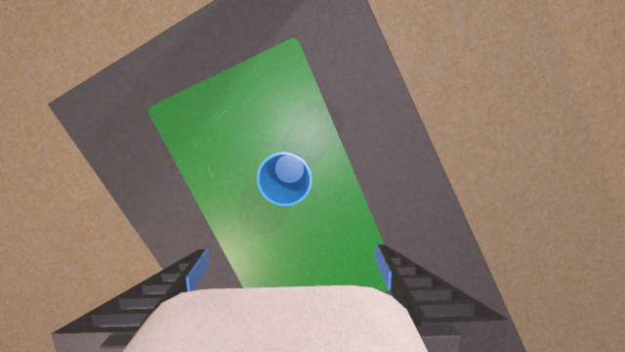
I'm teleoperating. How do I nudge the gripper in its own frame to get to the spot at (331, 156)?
48 millimeters to the right / 6 millimeters up / 311 millimeters forward

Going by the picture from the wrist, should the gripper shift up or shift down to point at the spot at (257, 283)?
down

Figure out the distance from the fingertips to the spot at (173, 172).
384 millimeters

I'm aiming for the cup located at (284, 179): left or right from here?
left

